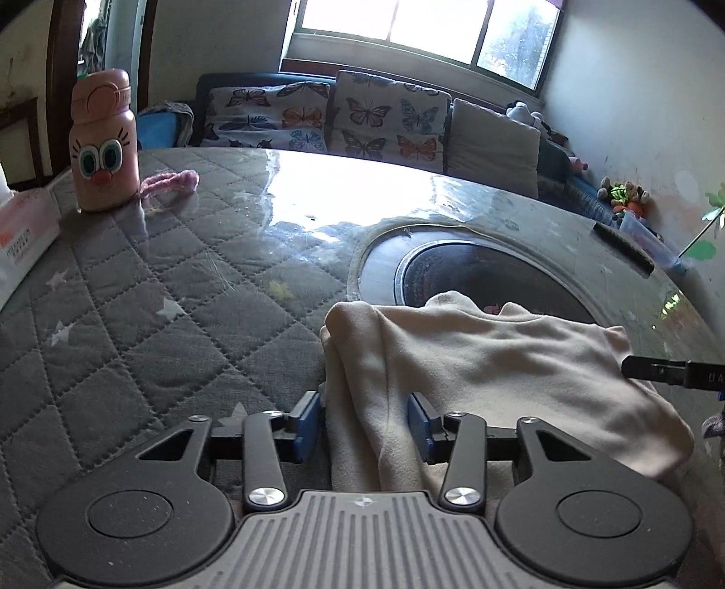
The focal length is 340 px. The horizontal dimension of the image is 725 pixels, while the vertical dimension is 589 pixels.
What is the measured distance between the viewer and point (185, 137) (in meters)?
1.205

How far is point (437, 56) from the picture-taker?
6.439ft

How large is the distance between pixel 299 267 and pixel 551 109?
2.969m

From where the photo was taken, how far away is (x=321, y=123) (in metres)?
1.443

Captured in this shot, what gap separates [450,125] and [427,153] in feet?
0.790

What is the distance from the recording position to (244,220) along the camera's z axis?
0.949 ft

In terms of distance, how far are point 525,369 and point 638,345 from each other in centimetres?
23.0

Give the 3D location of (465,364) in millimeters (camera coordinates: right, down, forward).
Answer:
(55, 26, 180)

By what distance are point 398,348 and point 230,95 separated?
1.700 metres

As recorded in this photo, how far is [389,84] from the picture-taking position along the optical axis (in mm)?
1383

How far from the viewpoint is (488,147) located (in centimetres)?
160.1

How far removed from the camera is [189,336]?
18.4cm

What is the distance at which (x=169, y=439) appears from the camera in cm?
7.4

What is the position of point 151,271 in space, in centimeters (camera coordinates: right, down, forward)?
(-16.4, -3.6, 21.6)

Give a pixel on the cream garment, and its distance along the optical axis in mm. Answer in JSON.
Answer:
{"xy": [490, 358], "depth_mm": 188}

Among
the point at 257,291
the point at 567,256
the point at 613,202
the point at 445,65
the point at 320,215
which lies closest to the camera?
the point at 257,291

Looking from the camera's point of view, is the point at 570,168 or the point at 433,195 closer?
the point at 433,195

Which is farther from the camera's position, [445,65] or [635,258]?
[445,65]
